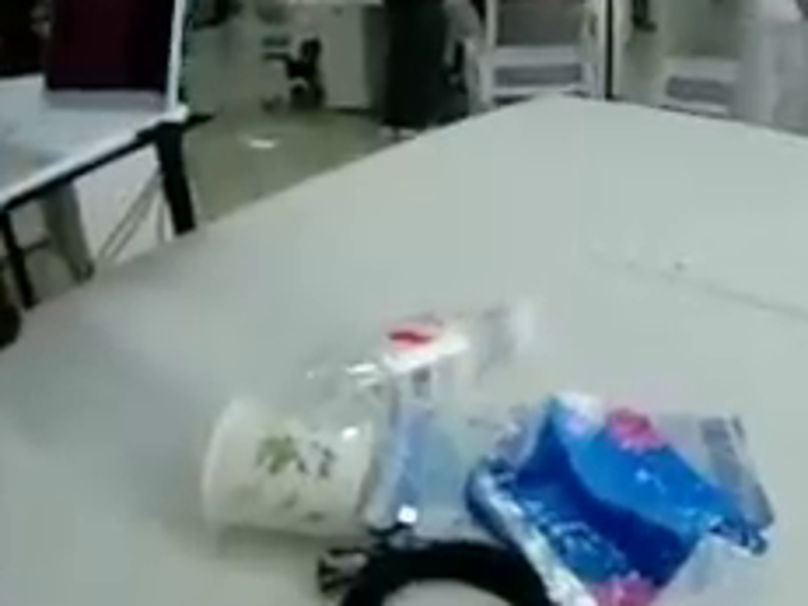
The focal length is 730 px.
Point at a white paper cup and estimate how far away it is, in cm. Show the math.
Position in the image: (281, 471)
Edges: (277, 530), (296, 423)
Size in pixels = sqrt((296 - 277)^2 + (530 - 423)^2) = 109 px
True size ≈ 5.7 cm
Distance = focal length * true size / size in pixels = 730 * 5.7 / 109 = 38.2 cm
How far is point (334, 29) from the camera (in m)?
4.212
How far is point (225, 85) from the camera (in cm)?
484.4
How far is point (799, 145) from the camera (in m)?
1.037
